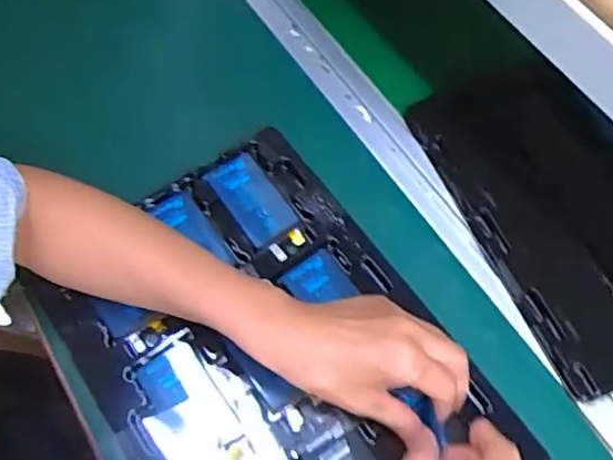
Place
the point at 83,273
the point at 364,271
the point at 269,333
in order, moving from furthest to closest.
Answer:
the point at 364,271, the point at 83,273, the point at 269,333

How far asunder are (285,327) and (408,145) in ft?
0.709

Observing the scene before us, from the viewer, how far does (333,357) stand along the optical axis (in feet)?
1.271

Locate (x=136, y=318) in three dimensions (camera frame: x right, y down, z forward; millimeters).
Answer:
(-124, 65, 463)

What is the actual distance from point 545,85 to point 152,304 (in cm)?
34.7

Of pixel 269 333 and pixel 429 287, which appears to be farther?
pixel 429 287

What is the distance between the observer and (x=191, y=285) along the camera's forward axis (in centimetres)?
41.6

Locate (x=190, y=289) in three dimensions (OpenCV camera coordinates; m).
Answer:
(-0.076, 0.039, 0.416)

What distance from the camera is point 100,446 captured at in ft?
1.400

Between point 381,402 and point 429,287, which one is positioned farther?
point 429,287

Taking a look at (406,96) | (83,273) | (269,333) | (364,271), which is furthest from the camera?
(406,96)

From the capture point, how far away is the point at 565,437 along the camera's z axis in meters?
0.437

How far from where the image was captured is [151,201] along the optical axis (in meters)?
0.502

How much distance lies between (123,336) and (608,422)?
0.349m

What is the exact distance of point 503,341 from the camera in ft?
1.519

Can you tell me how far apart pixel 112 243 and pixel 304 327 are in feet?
0.468

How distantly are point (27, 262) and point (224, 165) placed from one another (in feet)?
0.542

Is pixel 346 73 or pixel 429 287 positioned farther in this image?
pixel 346 73

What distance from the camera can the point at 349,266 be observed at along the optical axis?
48.6 cm

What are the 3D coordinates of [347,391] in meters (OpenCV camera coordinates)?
(0.026, 0.101, 0.397)

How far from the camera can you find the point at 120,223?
0.435 m

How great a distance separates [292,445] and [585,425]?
0.203 meters

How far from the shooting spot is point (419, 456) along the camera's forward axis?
1.286 ft
